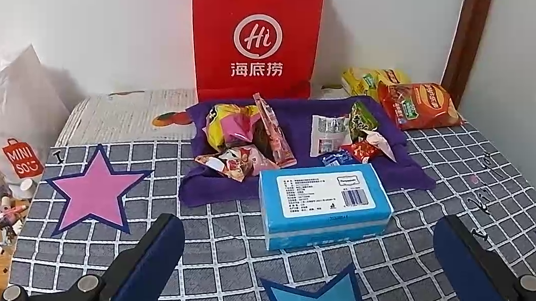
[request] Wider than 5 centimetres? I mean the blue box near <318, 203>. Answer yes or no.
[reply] yes
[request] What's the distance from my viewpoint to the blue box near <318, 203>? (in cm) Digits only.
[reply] 36.2
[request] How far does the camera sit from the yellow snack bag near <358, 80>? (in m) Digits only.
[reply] 0.675
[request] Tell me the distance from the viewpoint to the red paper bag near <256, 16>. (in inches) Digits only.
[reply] 19.6
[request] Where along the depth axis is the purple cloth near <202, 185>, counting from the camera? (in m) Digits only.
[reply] 0.397
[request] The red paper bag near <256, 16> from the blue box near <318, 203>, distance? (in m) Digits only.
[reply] 0.326
